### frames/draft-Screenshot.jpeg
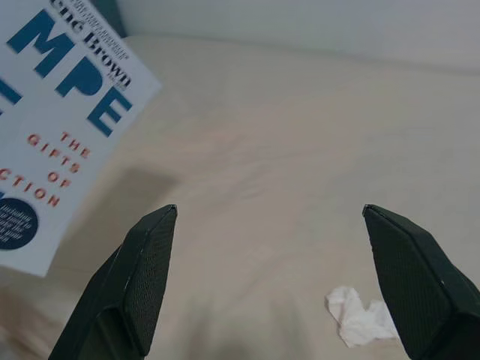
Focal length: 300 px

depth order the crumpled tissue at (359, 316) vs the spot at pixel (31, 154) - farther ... crumpled tissue at (359, 316)
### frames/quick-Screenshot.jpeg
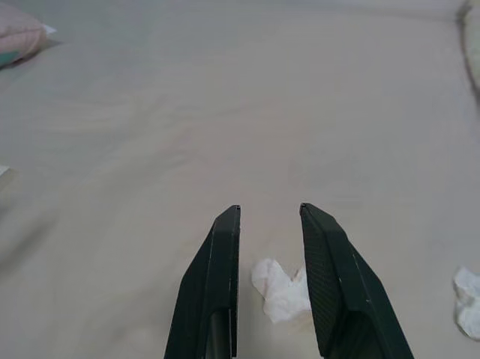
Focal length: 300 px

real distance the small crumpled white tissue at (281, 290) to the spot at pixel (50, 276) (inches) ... 8.9
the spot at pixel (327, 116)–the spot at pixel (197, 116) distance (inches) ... 7.7
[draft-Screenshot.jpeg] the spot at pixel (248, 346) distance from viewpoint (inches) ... 11.4
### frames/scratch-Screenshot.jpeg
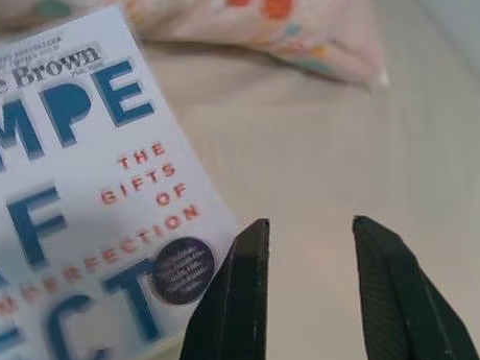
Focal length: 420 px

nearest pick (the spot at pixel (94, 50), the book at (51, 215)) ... book at (51, 215)
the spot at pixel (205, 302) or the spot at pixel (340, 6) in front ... spot at pixel (205, 302)
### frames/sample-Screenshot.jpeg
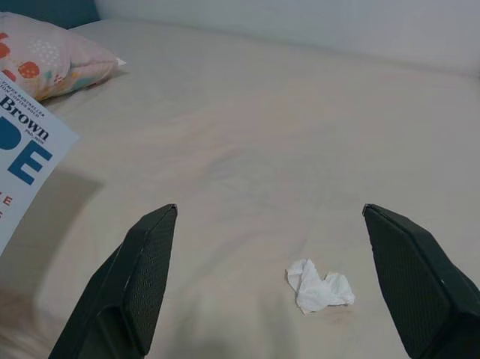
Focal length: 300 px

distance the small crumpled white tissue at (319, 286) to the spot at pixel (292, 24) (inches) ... 29.7
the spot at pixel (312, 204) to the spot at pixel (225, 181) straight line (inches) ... 5.0
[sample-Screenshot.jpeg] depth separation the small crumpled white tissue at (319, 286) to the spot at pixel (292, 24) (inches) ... 20.9
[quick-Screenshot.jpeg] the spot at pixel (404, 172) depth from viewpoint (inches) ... 14.9
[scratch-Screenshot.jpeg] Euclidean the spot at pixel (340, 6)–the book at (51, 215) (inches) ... 13.5
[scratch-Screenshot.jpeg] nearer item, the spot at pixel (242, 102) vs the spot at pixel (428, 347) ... spot at pixel (428, 347)
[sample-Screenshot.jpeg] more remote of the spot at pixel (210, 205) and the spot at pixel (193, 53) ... spot at pixel (193, 53)
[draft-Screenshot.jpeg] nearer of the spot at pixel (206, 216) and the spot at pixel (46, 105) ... spot at pixel (46, 105)
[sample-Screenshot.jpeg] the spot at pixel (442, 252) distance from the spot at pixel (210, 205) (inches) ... 13.8
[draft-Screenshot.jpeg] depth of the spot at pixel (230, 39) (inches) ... 36.9
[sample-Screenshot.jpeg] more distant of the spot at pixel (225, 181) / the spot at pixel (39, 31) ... spot at pixel (39, 31)
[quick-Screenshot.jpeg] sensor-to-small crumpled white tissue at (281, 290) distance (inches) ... 10.7
